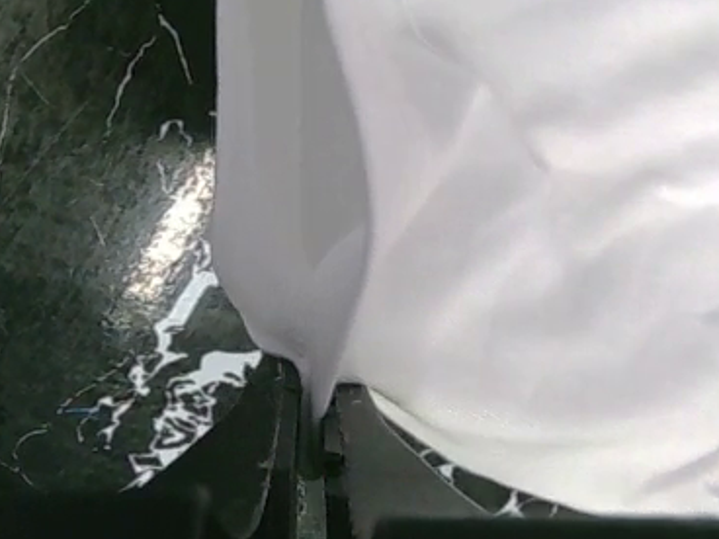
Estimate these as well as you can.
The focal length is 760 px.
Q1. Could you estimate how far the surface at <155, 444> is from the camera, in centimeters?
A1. About 23.6 cm.

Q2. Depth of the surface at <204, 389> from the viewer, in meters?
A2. About 0.231 m.

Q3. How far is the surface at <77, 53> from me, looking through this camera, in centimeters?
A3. About 17.4 cm.

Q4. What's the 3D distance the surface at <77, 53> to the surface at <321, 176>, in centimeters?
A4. About 6.5 cm.

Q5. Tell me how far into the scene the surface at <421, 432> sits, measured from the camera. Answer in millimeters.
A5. About 251 mm.

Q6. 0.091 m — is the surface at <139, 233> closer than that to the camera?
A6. No.

